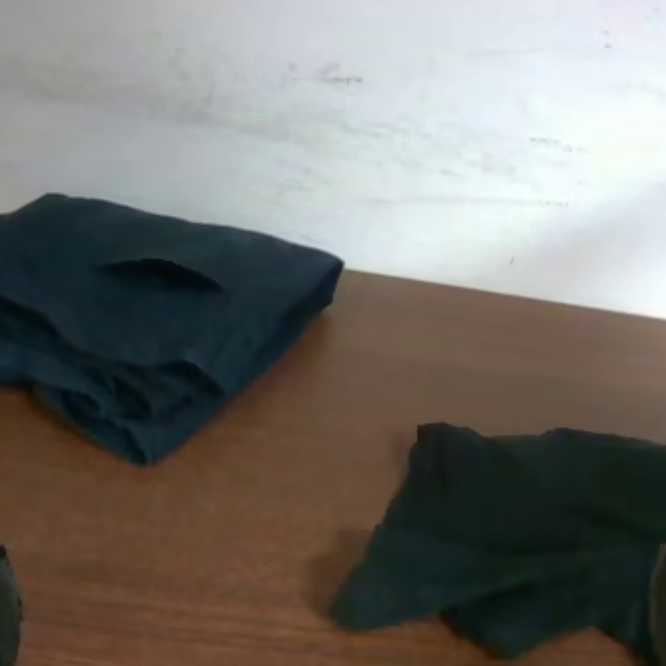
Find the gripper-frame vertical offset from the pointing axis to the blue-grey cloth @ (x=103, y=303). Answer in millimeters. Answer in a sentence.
The up/down move of the end effector in its own frame that lines it up with the blue-grey cloth @ (x=103, y=303) is 91 mm down.

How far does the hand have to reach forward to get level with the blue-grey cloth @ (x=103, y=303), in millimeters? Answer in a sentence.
The blue-grey cloth @ (x=103, y=303) lies ahead of the gripper tips, along the gripper axis, by 326 mm.

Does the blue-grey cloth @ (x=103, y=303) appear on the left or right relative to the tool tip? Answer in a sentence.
Compared with the jaws, the blue-grey cloth @ (x=103, y=303) is off to the left.

